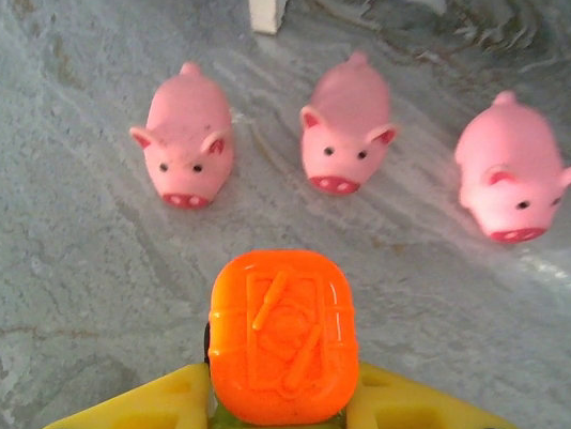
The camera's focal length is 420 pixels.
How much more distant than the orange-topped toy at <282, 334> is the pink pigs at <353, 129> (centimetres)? Approximately 7.3 cm.
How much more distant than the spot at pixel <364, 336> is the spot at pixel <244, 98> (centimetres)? Approximately 3.7 cm.
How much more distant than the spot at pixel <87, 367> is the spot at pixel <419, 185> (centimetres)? Approximately 2.9 cm.
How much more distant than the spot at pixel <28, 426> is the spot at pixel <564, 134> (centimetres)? Approximately 4.7 cm.
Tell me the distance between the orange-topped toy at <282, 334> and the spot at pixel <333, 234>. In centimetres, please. Approximately 8.8 cm.
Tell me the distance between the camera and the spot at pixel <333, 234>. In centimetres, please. Approximately 15.2 cm.
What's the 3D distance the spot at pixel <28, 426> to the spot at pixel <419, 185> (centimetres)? Approximately 15.7 cm.
